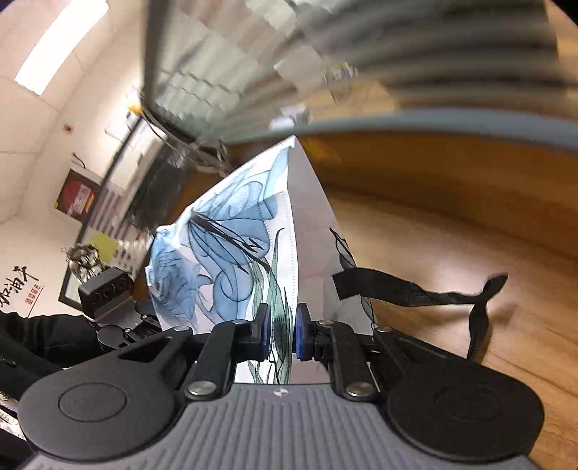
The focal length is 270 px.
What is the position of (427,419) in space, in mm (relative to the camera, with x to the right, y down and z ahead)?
(29, 37, 44)

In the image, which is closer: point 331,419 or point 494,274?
point 331,419

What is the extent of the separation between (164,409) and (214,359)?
0.075 feet

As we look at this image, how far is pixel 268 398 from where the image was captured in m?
0.05

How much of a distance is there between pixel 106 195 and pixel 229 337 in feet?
2.60

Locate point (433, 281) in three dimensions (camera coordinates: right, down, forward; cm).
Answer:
(12.6, 2.8, 21.2)

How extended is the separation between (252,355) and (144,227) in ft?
2.58

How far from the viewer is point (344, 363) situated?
68mm

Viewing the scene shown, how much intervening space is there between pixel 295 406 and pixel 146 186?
32.49 inches

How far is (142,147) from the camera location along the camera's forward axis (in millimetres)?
675

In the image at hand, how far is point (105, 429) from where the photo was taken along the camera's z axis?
3.6 centimetres

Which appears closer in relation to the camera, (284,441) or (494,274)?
(284,441)

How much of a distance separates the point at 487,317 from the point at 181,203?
807mm

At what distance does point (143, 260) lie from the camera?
73.2 cm

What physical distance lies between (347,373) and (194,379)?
0.04 metres

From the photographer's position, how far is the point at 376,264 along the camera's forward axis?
10.76 inches

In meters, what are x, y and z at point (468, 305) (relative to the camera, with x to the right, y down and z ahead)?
(0.145, 0.046, 0.181)

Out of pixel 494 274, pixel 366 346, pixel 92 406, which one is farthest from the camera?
pixel 494 274

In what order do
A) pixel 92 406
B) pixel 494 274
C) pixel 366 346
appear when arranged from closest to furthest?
pixel 92 406, pixel 366 346, pixel 494 274

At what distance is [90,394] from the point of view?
4.4 centimetres

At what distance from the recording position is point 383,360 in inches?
2.88

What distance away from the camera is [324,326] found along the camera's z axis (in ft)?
0.32
